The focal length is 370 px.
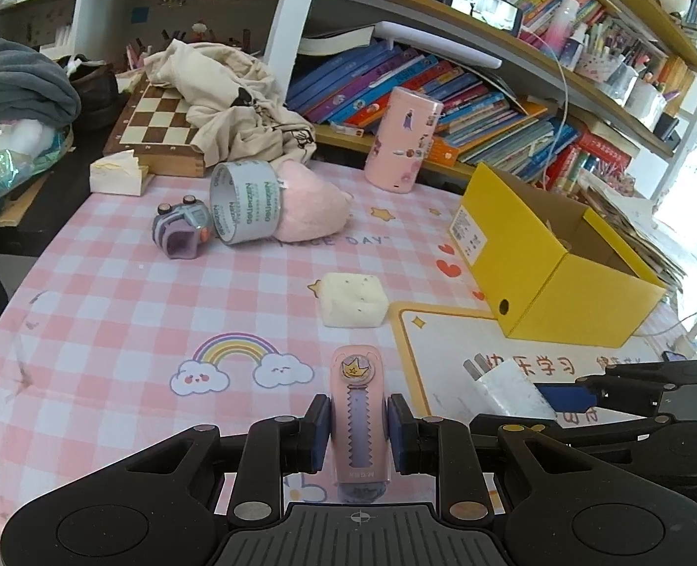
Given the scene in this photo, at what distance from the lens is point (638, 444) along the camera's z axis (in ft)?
0.333

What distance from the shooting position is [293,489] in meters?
0.200

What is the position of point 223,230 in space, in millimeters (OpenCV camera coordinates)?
(-130, -56, 368)

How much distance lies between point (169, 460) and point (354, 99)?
26.85 inches

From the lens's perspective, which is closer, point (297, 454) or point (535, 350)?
point (297, 454)

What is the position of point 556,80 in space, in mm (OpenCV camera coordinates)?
(449, -460, 631)

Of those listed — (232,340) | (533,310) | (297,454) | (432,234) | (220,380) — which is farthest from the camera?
(432,234)

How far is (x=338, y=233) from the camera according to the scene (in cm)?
44.3

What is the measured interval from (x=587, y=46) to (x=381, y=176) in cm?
56.8

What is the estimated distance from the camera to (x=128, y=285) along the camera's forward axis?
11.39 inches

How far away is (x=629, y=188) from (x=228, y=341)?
101.1cm

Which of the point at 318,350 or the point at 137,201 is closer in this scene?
the point at 318,350

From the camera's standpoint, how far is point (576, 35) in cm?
50.1

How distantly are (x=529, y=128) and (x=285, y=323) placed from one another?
699mm

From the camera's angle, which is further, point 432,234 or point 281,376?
point 432,234

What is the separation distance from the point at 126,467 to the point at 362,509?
2.13 inches

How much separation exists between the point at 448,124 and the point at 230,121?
1.447 ft

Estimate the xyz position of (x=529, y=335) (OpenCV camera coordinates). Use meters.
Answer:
(0.203, 0.056, 0.375)

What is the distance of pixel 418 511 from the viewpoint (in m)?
0.057

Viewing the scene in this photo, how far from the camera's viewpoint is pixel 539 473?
2.50 inches

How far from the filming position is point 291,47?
48.4 centimetres

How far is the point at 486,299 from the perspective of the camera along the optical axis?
0.419 metres

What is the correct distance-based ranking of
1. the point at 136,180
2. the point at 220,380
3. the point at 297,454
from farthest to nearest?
the point at 136,180 → the point at 220,380 → the point at 297,454
